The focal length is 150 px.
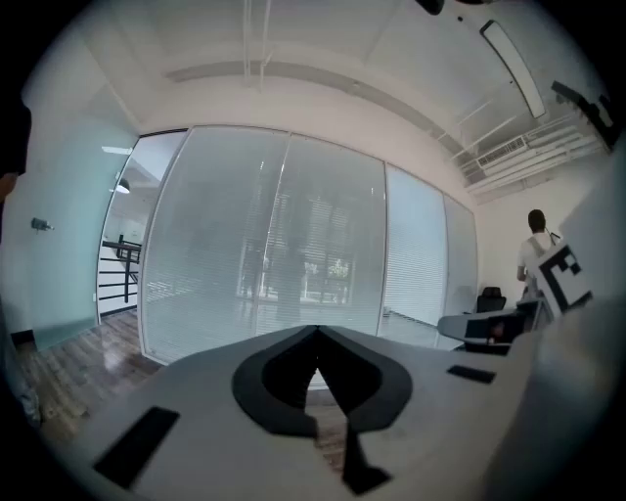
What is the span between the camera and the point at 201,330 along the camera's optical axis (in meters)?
0.957

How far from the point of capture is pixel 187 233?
1.007 meters

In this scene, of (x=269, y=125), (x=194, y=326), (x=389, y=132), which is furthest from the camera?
(x=389, y=132)

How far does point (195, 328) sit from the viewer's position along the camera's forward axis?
943 millimetres

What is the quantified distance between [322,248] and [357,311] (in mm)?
668

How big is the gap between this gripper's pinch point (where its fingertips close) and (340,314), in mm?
1255

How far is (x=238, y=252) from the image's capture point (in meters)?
1.097

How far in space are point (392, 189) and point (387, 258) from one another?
811mm

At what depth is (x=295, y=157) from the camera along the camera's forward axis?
128.4cm

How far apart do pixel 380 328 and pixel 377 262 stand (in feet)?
2.172

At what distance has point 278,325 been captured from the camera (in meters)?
1.112

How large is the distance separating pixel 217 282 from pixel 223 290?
78 millimetres

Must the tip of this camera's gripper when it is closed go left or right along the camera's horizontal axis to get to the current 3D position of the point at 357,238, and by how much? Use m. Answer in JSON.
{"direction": "right", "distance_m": 0.392}

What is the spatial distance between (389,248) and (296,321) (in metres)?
1.130

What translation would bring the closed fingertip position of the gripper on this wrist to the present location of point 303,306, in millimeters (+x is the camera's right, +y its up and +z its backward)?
(-97, -407, -1065)

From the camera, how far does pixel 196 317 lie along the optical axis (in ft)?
3.144

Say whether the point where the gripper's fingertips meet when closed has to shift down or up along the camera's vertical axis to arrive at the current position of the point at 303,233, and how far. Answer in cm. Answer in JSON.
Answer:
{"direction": "up", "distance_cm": 20.5}

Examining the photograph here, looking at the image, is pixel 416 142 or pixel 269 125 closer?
pixel 269 125

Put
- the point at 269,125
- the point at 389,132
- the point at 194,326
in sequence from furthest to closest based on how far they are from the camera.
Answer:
the point at 389,132
the point at 269,125
the point at 194,326

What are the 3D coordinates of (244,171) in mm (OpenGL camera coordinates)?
(-634, 718, -1162)

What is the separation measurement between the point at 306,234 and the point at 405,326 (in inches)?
57.20

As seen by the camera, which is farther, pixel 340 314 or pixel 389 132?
pixel 389 132

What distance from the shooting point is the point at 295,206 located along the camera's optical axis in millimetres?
1238

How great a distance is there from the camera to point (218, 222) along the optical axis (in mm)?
1080

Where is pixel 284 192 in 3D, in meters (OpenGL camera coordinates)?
(-0.266, 0.518, -1.227)

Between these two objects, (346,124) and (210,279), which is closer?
(210,279)

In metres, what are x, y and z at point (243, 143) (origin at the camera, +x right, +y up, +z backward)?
(-0.704, 1.067, -1.182)
